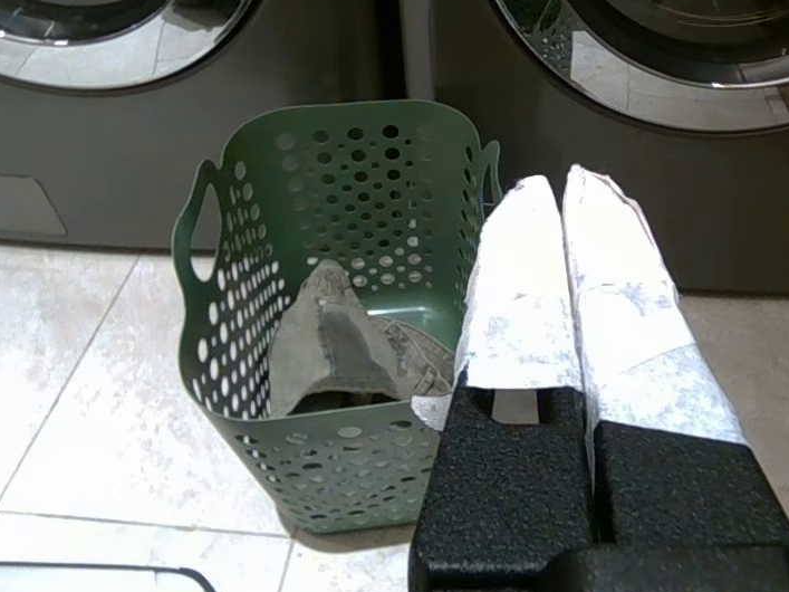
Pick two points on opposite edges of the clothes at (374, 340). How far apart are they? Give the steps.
Actual span ≈ 18.4 cm
Edge pixels: (273, 338), (439, 342)
Span in the image = √((439 − 273)² + (342 − 338)²) = 166 px
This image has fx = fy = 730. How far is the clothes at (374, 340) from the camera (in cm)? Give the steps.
Distance from the camera = focal length × actual span / span in the image = 730 × 18.4 / 166 = 80.9 cm
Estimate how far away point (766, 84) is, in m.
0.757
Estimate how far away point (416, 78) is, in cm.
83.9
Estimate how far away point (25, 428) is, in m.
0.854
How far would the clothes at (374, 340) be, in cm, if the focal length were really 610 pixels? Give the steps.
Distance from the camera = focal length × actual span / span in the image = 610 × 18.4 / 166 = 67.6 cm
